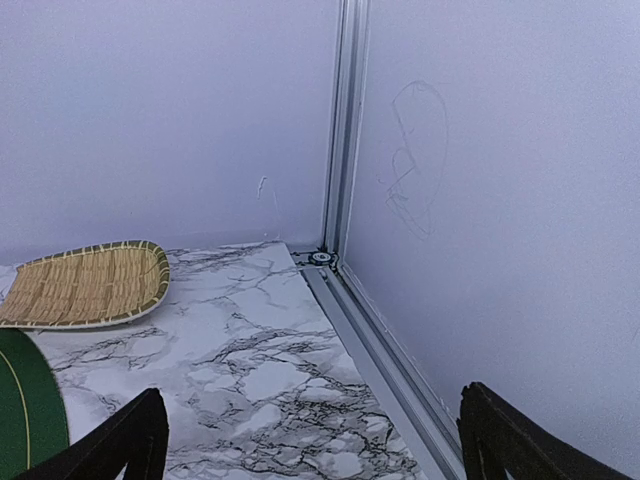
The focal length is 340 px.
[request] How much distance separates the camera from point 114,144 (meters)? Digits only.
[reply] 0.387
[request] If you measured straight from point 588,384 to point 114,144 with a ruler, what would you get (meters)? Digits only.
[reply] 0.534
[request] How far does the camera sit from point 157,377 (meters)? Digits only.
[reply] 0.260
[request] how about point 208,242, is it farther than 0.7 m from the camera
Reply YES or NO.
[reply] NO
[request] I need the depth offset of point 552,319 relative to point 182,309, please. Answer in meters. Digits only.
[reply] -0.161
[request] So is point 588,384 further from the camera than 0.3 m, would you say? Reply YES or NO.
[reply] NO
